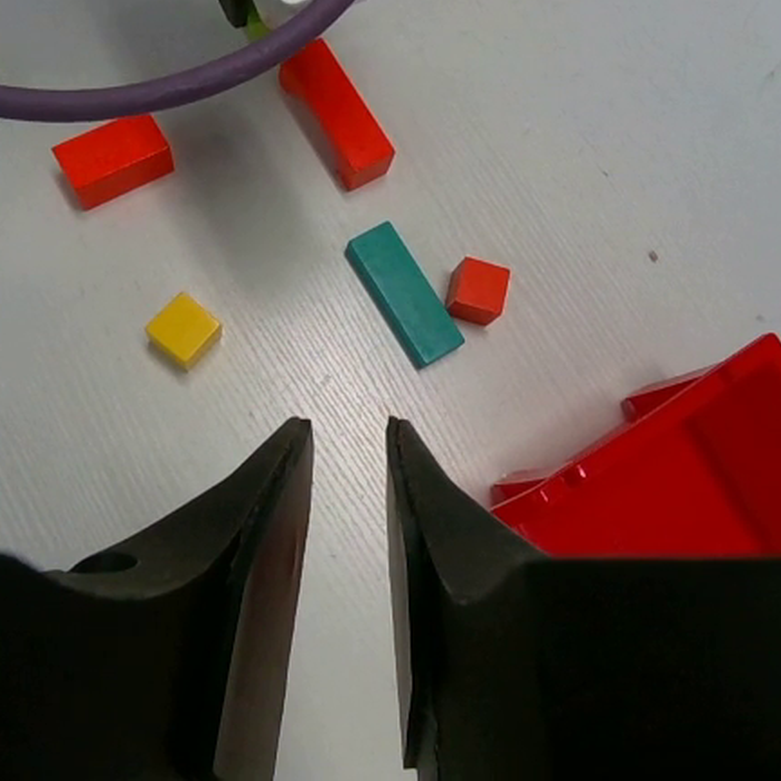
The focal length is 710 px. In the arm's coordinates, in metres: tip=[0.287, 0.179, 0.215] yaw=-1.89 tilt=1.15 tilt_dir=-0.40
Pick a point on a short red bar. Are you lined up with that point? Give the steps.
Short red bar: at (111, 159)
Going straight down, the gripper lands at: (287, 494)
Error right in the image: about -0.093 m
Error up in the image: about 0.154 m
Image right, in the arm's axes = (cos(yaw), sin(yaw)) = (cos(-1.89), sin(-1.89)) = (-0.314, -0.949)
Image up, in the arm's axes = (-sin(yaw), cos(yaw)) = (0.949, -0.314)
Move = error right * image right + error up * image up = -0.093 * (-0.314, -0.949) + 0.154 * (0.949, -0.314) = (0.175, 0.040) m
New position = tip + move = (0.287, 0.179) + (0.175, 0.040) = (0.462, 0.219) m
Distance to move = sqrt(0.175^2 + 0.040^2) = 0.180 m
Lined up (within 0.02 m)? 0.180 >= 0.02, so no
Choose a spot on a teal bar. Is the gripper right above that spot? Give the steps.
Teal bar: at (405, 293)
Going straight down, the gripper lands at: (287, 494)
Error right in the image: about 0.054 m
Error up in the image: about 0.101 m
Image right, in the arm's axes = (cos(yaw), sin(yaw)) = (cos(-1.89), sin(-1.89)) = (-0.314, -0.949)
Image up, in the arm's axes = (-sin(yaw), cos(yaw)) = (0.949, -0.314)
Move = error right * image right + error up * image up = 0.054 * (-0.314, -0.949) + 0.101 * (0.949, -0.314) = (0.079, -0.083) m
New position = tip + move = (0.287, 0.179) + (0.079, -0.083) = (0.366, 0.096) m
Distance to move = sqrt(0.079^2 + (-0.083)^2) = 0.115 m
Lined up (within 0.02 m)? 0.115 >= 0.02, so no
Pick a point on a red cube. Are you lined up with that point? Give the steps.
Red cube: at (478, 291)
Going straight down, the gripper lands at: (287, 494)
Error right in the image: about 0.088 m
Error up in the image: about 0.100 m
Image right, in the arm's axes = (cos(yaw), sin(yaw)) = (cos(-1.89), sin(-1.89)) = (-0.314, -0.949)
Image up, in the arm's axes = (-sin(yaw), cos(yaw)) = (0.949, -0.314)
Move = error right * image right + error up * image up = 0.088 * (-0.314, -0.949) + 0.100 * (0.949, -0.314) = (0.067, -0.115) m
New position = tip + move = (0.287, 0.179) + (0.067, -0.115) = (0.354, 0.064) m
Distance to move = sqrt(0.067^2 + (-0.115)^2) = 0.133 m
Lined up (within 0.02 m)? 0.133 >= 0.02, so no
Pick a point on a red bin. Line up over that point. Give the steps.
Red bin: at (704, 458)
Going straight down, the gripper lands at: (287, 494)
Error right in the image: about 0.222 m
Error up in the image: about 0.024 m
Image right, in the arm's axes = (cos(yaw), sin(yaw)) = (cos(-1.89), sin(-1.89)) = (-0.314, -0.949)
Image up, in the arm's axes = (-sin(yaw), cos(yaw)) = (0.949, -0.314)
Move = error right * image right + error up * image up = 0.222 * (-0.314, -0.949) + 0.024 * (0.949, -0.314) = (-0.047, -0.218) m
New position = tip + move = (0.287, 0.179) + (-0.047, -0.218) = (0.240, -0.039) m
Distance to move = sqrt((-0.047)^2 + (-0.218)^2) = 0.223 m
Already lined up (within 0.02 m)? 0.223 >= 0.02, so no
